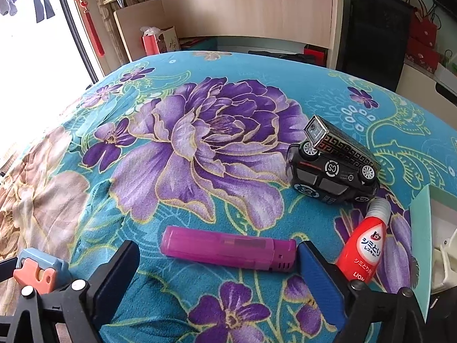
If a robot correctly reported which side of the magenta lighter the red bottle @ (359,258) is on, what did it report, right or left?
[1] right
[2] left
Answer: 1
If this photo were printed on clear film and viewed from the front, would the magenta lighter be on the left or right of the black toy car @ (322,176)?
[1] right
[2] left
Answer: 2
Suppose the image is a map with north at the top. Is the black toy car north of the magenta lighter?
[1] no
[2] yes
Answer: 2
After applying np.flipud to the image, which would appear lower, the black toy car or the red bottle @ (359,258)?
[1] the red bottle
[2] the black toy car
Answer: 2
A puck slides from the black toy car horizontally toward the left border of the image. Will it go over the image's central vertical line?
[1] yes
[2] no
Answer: 1
